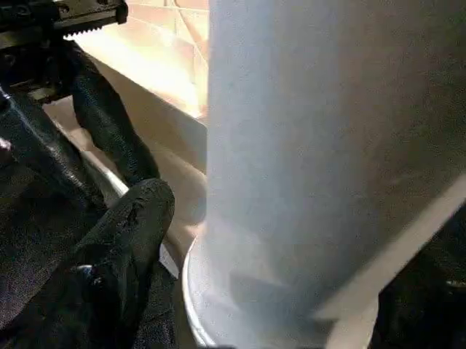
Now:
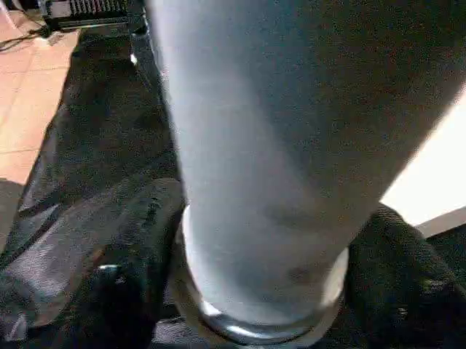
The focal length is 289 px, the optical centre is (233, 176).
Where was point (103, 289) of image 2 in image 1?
on the gripper
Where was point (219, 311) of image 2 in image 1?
out of view
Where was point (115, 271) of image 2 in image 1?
on the gripper
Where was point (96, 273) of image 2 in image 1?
on the gripper
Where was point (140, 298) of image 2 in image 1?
on the gripper
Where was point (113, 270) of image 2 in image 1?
on the gripper
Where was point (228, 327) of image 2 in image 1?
out of view
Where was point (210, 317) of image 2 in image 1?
out of view
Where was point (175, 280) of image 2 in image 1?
on the gripper
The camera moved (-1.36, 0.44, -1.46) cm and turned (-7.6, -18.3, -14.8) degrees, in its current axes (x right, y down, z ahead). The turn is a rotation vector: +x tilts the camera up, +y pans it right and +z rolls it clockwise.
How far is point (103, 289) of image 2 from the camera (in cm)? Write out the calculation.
In image 1: it moves with the camera, so can't triangulate
Estimated depth ≈ 6.2 cm
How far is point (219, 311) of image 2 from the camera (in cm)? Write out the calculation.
In image 1: out of view, so can't triangulate
Estimated depth ≈ 8.3 cm
